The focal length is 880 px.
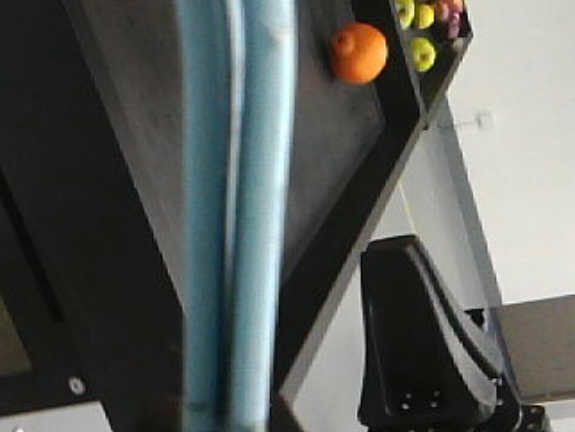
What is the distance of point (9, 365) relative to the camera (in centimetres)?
74.8

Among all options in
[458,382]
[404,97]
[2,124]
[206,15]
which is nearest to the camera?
[206,15]

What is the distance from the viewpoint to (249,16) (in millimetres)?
83

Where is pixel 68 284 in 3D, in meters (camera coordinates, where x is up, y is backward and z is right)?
(-0.051, -0.647, -0.163)

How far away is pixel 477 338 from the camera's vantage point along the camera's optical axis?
40.7 cm

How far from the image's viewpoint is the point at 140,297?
24.97 inches

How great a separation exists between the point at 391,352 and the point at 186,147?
0.916 ft

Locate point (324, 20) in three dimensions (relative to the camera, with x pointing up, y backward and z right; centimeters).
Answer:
(31.3, -143.3, 5.7)

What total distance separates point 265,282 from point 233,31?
0.025 metres

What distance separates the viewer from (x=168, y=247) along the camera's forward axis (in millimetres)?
637

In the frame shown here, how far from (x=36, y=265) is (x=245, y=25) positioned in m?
0.611

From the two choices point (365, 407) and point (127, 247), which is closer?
point (365, 407)

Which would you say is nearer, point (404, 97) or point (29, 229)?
point (29, 229)

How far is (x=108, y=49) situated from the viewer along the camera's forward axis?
0.765m

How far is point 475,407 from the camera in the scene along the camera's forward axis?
34.4 cm

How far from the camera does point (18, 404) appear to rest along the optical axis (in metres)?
0.755

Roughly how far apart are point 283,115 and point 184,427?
0.128 feet

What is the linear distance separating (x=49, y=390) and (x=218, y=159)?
701mm

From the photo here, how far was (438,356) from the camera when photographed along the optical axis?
1.130ft

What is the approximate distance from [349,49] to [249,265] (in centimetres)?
134.1

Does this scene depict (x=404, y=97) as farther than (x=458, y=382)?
Yes

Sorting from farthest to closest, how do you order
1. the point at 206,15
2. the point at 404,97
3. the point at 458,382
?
the point at 404,97, the point at 458,382, the point at 206,15

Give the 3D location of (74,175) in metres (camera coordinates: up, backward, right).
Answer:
(0.028, -0.619, -0.151)
